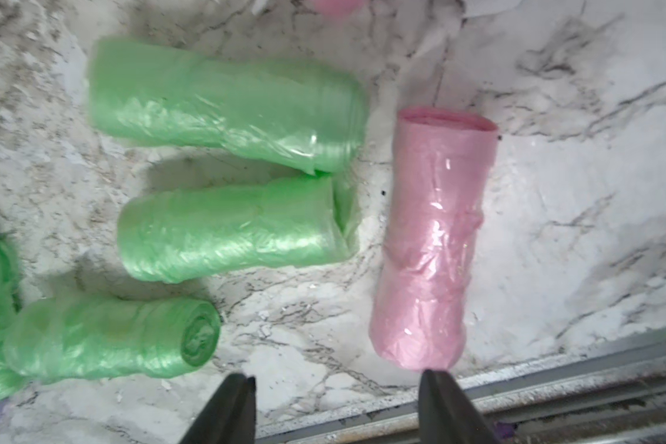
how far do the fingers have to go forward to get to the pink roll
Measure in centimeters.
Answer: 5.8 cm.
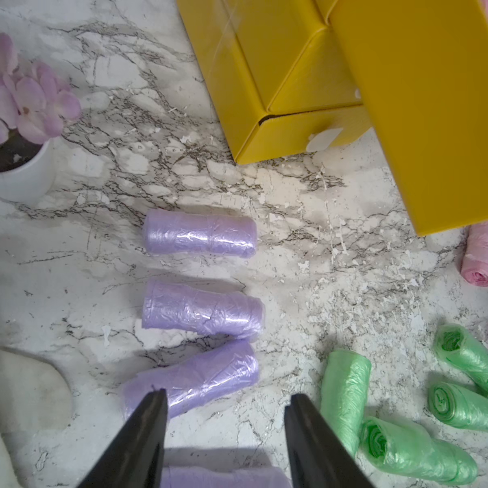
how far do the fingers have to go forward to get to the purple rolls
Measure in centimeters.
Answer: 11.0 cm.
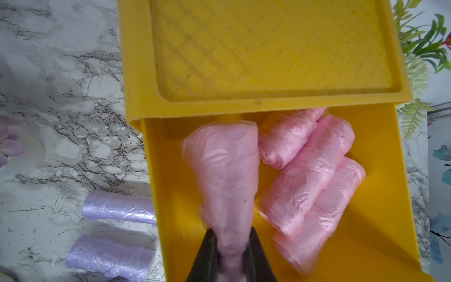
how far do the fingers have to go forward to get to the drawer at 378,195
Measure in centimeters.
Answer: 4.5 cm.
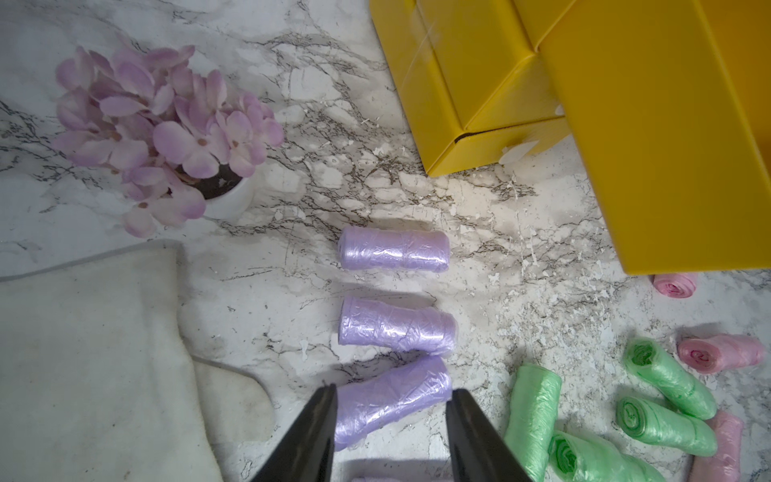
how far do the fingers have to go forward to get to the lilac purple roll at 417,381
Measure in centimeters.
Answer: 8.7 cm.
